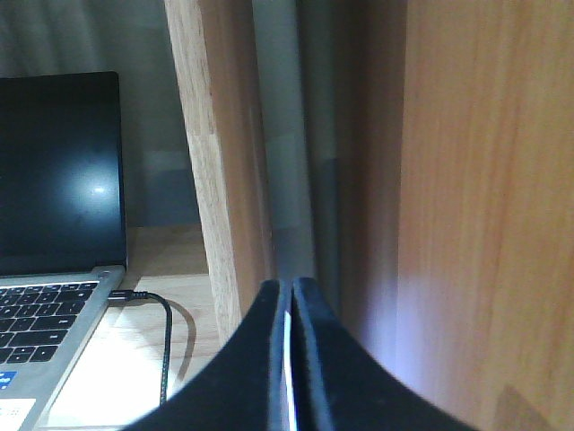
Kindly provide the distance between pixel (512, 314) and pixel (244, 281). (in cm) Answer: 16.0 cm.
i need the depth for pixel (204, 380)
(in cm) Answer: 7.0 cm.
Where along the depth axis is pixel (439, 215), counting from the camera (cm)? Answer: 28.5 cm.
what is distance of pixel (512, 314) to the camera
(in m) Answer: 0.203 m.
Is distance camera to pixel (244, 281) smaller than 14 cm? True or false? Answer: False.
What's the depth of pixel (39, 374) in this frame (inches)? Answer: 13.2 in.
